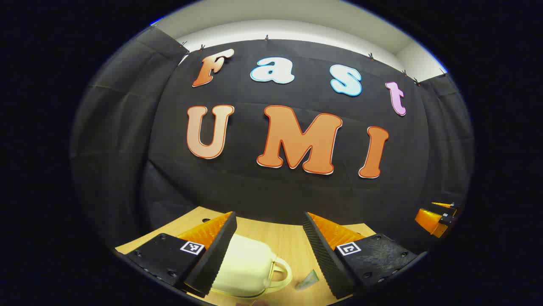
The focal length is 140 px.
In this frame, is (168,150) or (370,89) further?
(168,150)

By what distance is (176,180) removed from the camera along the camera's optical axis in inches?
28.79

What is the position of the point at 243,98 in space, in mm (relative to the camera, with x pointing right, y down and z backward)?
(-138, -327, -625)

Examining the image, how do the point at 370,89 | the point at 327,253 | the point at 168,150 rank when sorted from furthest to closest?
the point at 168,150 → the point at 370,89 → the point at 327,253

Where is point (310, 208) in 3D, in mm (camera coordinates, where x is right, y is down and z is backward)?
(217, 333, -675)

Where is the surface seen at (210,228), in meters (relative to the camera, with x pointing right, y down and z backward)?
(-0.056, 0.075, -0.099)

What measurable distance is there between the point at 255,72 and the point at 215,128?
411 mm

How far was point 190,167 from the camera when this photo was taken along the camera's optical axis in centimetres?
70.6

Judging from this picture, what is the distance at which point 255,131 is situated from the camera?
64.2 cm

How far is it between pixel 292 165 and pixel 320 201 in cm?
28.2

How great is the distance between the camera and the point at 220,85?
629 millimetres

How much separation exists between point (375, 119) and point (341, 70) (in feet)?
1.205

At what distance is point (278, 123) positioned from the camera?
0.621m

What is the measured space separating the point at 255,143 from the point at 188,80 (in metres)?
0.678

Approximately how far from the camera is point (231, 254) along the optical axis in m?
0.298

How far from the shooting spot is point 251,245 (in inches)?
14.35

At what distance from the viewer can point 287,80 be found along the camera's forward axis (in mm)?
594

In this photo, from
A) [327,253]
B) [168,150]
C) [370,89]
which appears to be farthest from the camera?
[168,150]

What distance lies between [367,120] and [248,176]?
0.701 m

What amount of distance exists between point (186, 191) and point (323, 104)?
991 mm

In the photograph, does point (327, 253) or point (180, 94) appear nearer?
point (327, 253)

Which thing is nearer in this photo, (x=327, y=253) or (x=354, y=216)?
(x=327, y=253)

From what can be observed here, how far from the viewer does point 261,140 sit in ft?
2.119
